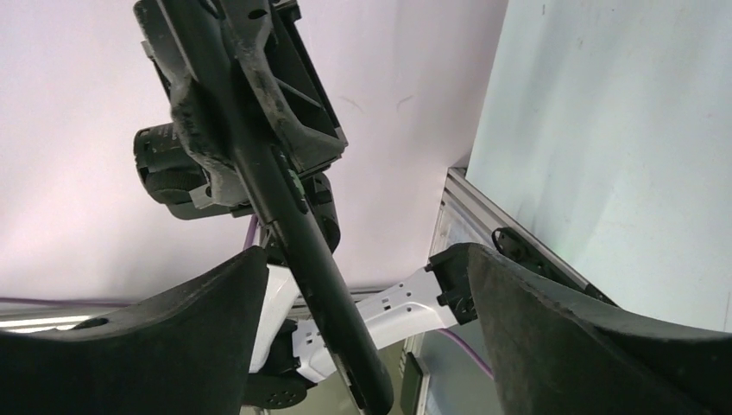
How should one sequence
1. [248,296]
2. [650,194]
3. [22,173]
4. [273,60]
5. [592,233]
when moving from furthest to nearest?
[22,173] > [592,233] > [650,194] > [273,60] > [248,296]

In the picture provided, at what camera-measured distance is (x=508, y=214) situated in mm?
555

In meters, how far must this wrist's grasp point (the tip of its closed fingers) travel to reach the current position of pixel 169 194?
0.175

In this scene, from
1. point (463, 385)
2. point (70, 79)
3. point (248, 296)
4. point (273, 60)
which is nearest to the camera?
point (248, 296)

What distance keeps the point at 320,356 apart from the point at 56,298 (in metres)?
0.558

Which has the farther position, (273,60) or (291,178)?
(273,60)

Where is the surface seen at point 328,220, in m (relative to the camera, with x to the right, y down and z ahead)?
(-0.032, 0.009, 0.295)

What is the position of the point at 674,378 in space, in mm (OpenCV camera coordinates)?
(43, 24, 52)

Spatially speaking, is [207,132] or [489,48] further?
[489,48]

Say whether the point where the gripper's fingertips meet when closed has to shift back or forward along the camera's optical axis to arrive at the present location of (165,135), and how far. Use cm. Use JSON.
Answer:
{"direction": "forward", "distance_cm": 9.7}

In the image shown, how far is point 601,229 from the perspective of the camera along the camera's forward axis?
1.304 ft

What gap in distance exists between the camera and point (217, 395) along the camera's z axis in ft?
0.319

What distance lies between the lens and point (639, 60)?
0.357m

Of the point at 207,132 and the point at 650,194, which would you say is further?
the point at 650,194

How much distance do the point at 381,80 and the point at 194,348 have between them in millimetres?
603

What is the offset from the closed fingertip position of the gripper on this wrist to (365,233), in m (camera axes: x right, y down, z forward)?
(-0.006, 0.032, 0.612)

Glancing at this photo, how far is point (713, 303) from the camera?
29.7 cm

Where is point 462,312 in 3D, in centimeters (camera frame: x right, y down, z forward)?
(10.5, 11.6, 41.8)

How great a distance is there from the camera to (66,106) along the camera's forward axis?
0.530 meters

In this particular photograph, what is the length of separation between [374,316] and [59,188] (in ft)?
1.762

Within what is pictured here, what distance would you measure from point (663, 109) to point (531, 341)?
0.356 meters

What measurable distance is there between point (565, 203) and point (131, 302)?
755 millimetres

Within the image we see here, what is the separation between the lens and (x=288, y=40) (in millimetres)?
173

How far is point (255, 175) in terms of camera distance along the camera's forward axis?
0.333 feet

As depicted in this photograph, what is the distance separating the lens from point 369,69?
0.617 metres

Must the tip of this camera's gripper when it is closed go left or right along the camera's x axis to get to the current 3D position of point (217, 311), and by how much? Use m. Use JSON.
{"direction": "left", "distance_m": 0.039}

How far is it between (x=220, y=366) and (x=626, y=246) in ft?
1.322
